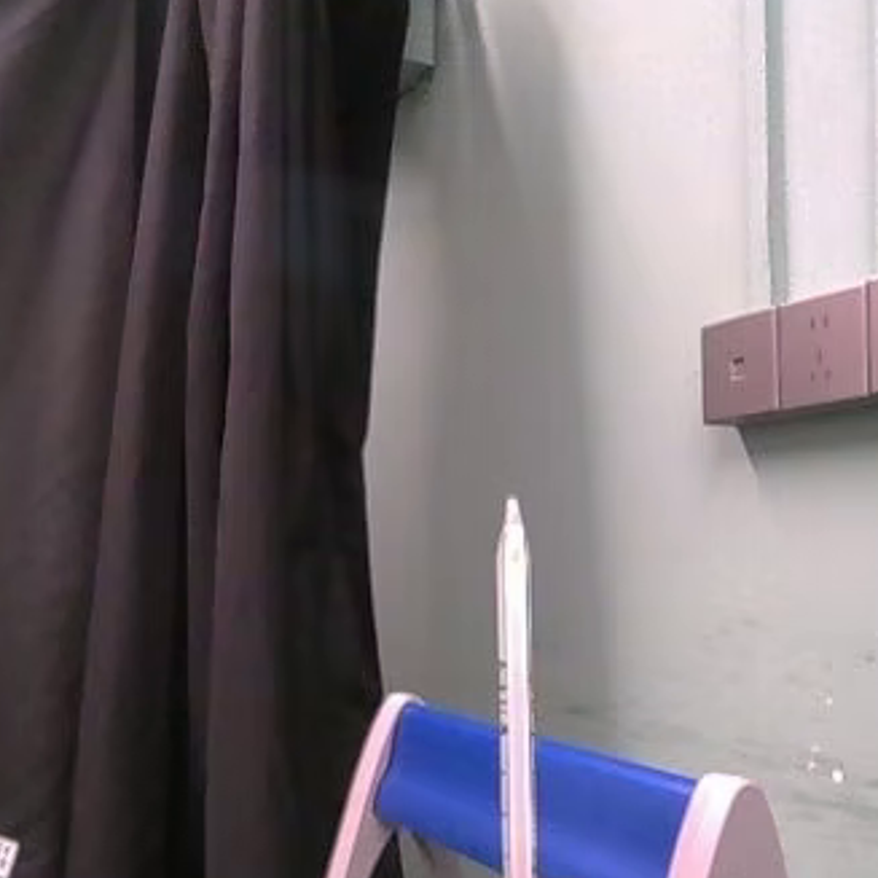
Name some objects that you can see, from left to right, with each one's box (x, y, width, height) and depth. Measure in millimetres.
1. power outlet: [701, 311, 78, 113]; 883 mm
2. power outlet: [776, 285, 94, 123]; 807 mm

